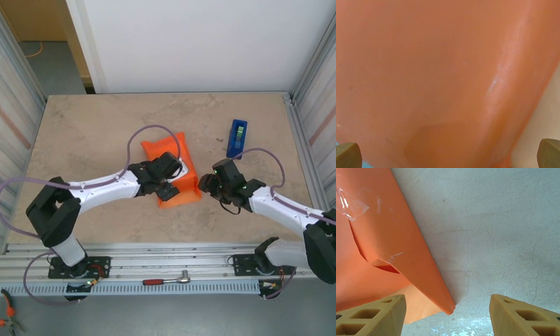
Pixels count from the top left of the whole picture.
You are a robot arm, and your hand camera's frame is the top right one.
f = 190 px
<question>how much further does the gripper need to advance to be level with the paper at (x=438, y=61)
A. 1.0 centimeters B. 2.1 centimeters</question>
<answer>B</answer>
